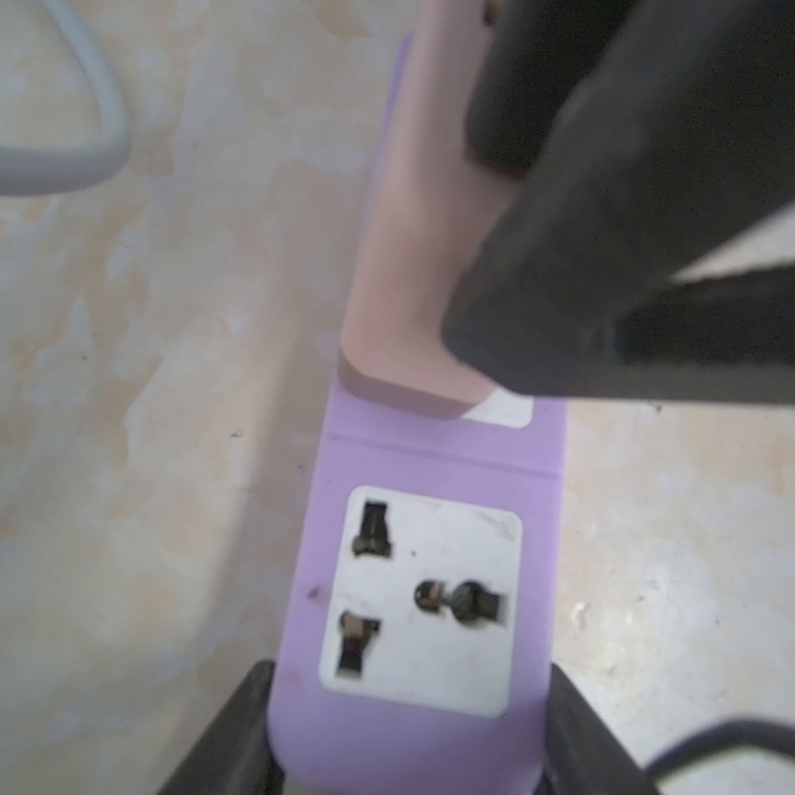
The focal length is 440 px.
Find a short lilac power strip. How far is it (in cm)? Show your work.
Location: (409, 697)
Edge pixels: (293, 581), (553, 607)
Size in the image = sqrt((553 - 293)^2 + (607 - 581)^2) = 261 px
Physical size: about 4.3 cm
Distance = focal length * physical size / size in the image = 440 * 4.3 / 261 = 7.2 cm
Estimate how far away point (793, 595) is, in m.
0.11
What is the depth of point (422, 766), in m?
0.07
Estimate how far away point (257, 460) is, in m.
0.11
